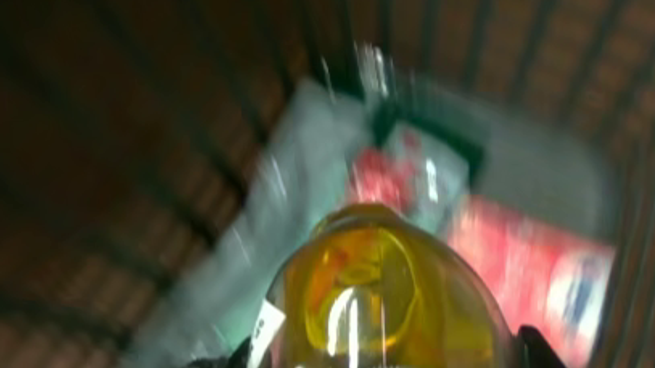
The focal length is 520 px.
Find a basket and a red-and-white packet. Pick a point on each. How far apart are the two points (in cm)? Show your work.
Basket: at (654, 77), depth: about 29.5 cm
Red-and-white packet: at (544, 269), depth: about 22.2 cm
Difference across the image: about 12.7 cm
Depth difference = 29.5 - 22.2 = 7.3 cm
Distance = sqrt(difference across the image^2 + depth difference^2) = sqrt(12.7^2 + 7.3^2) = 14.6 cm
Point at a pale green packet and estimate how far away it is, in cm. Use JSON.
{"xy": [259, 248], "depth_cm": 30.9}
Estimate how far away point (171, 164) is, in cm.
27.4
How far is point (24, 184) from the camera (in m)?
0.20
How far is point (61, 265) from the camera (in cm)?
22.9
